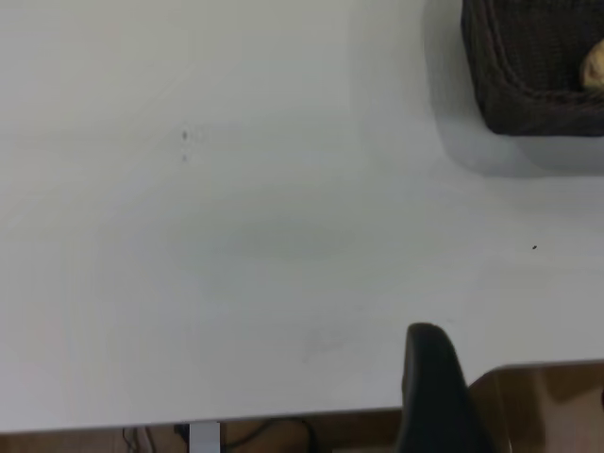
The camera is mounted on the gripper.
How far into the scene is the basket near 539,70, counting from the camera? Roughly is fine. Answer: Approximately 50 cm.
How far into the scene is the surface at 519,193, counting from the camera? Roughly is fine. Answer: Approximately 47 cm.
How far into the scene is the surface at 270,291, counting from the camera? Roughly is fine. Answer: Approximately 44 cm.
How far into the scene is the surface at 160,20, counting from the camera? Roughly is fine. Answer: Approximately 54 cm.
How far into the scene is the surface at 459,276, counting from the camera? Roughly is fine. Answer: Approximately 44 cm.
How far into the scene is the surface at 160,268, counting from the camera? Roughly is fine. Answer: Approximately 44 cm.
